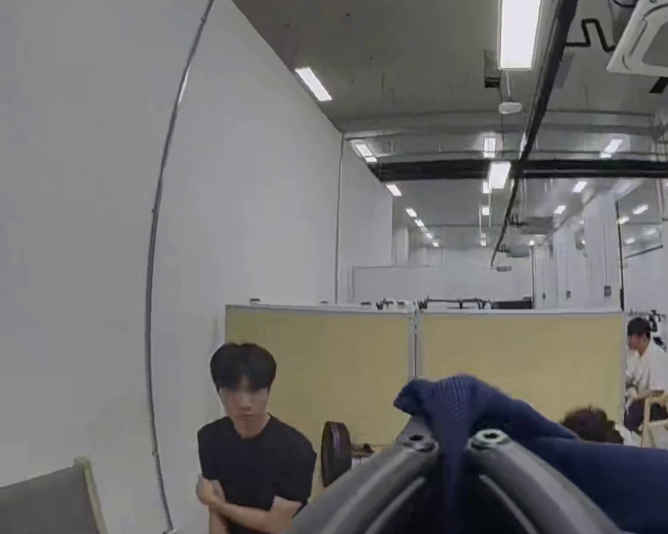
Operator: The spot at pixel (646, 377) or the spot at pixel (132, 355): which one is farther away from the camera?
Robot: the spot at pixel (646, 377)
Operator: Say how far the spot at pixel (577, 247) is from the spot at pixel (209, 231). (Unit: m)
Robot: approx. 6.22 meters
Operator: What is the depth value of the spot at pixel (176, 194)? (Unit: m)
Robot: approx. 1.79 meters
